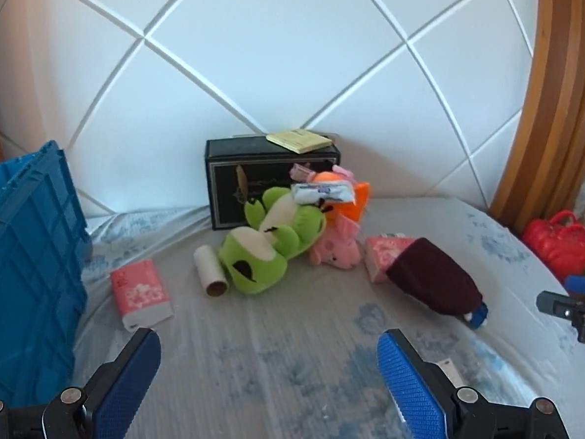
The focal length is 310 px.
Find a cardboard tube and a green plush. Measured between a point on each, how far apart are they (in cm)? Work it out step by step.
Cardboard tube: at (211, 274), depth ~ 53.3 cm
Green plush: at (276, 211), depth ~ 54.1 cm
Gap in the image plane ~ 16.1 cm
Depth gap = 54.1 - 53.3 = 0.8 cm
Total distance = sqrt(gap in the image plane**2 + depth gap**2) = sqrt(16.1**2 + 0.8**2) = 16.1 cm
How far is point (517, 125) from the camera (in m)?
0.715
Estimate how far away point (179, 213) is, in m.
0.753
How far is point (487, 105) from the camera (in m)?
0.672
